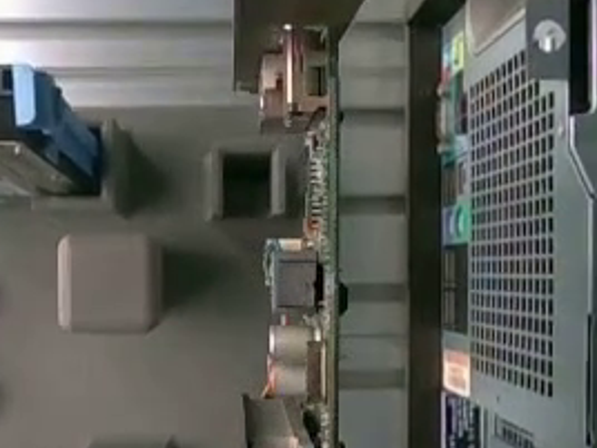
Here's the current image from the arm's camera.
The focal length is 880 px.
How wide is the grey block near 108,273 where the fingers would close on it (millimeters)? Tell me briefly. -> The physical width of the grey block near 108,273 comes out to 30mm.
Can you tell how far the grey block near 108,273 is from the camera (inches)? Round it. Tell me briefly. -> The grey block near 108,273 appears at a camera distance of 10in.
